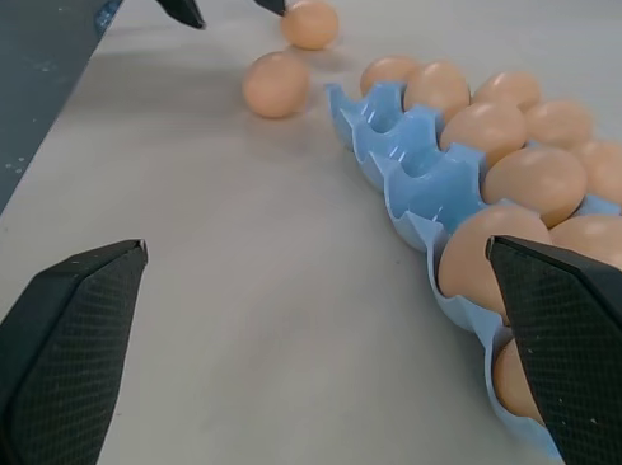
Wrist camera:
the surface at (56, 329) or the surface at (340, 272) in front - The surface at (56, 329)
the surface at (136, 135) z distance from camera - 12.0 in
the surface at (136, 135) distance from the surface at (389, 333) - 7.7 in
distance camera to the surface at (389, 333) - 8.4 in
the surface at (66, 371) depth (from camera) - 2.6 in
range to the surface at (518, 131) - 11.1 in
